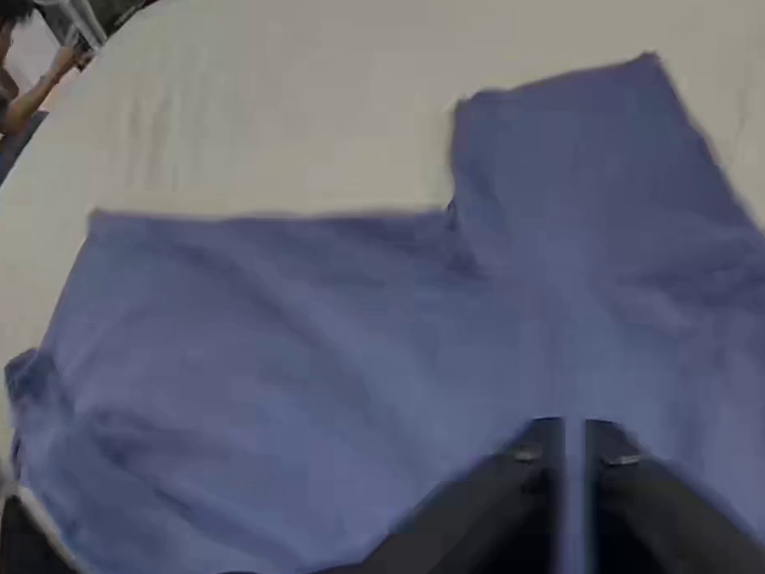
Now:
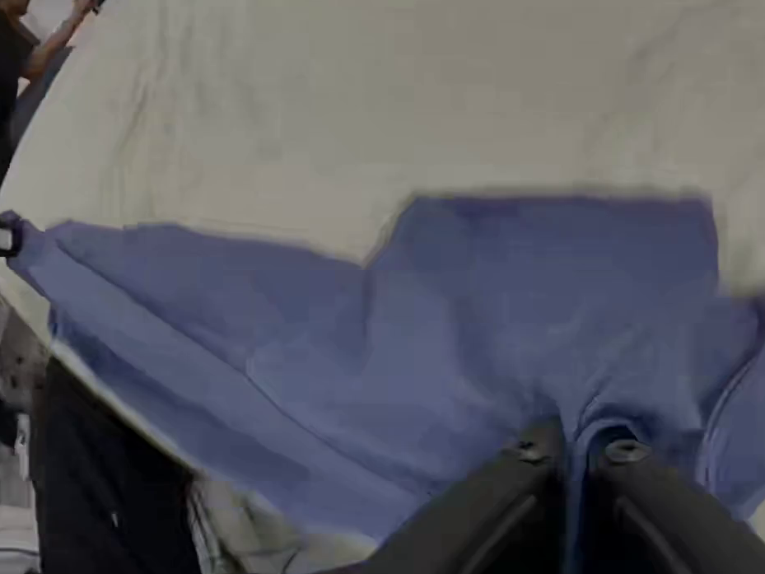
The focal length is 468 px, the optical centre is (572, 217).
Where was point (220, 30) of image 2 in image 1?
[196, 145]
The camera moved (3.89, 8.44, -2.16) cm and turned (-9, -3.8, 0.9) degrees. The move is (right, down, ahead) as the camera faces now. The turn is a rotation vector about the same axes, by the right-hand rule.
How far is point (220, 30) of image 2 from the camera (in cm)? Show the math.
In image 1: (196, 145)
Lens distortion: too large to triangulate
Estimated depth ≈ 41.2 cm
